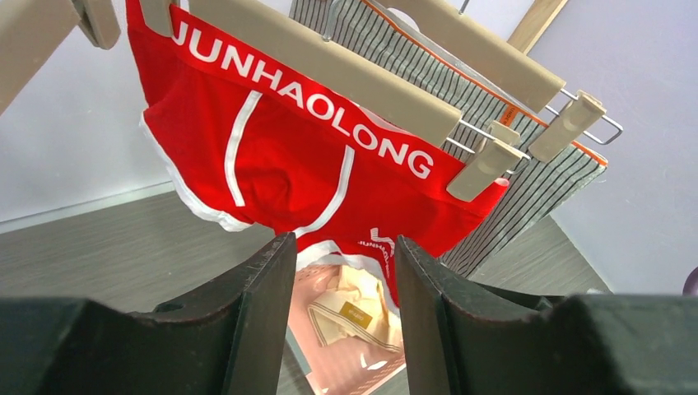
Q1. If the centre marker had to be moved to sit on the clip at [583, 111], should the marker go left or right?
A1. Right

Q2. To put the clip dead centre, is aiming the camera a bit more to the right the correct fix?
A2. Yes

